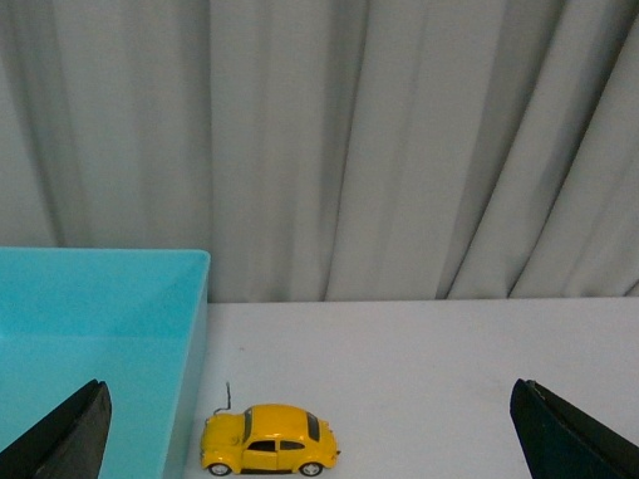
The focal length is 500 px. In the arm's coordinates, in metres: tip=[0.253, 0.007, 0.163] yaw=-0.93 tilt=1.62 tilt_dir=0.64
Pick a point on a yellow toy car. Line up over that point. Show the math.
Yellow toy car: pixel (274, 438)
Spot straight below the gripper: below the picture
Offset right in the picture: about 0.008 m
Offset up in the picture: about 0.190 m
Picture right, in the arm's axes = (cos(yaw), sin(yaw)) = (cos(-0.93), sin(-0.93)) = (0.598, -0.802)
Picture up, in the arm's axes = (-sin(yaw), cos(yaw)) = (0.802, 0.598)
Move = offset right * picture right + offset up * picture up = 0.008 * (0.598, -0.802) + 0.190 * (0.802, 0.598) = (0.157, 0.107) m
New position = tip + move = (0.253, 0.007) + (0.157, 0.107) = (0.410, 0.114) m
Length of the move = sqrt(0.157^2 + 0.107^2) = 0.190 m
Lined up before moving (within 0.02 m)? 0.190 >= 0.02, so no
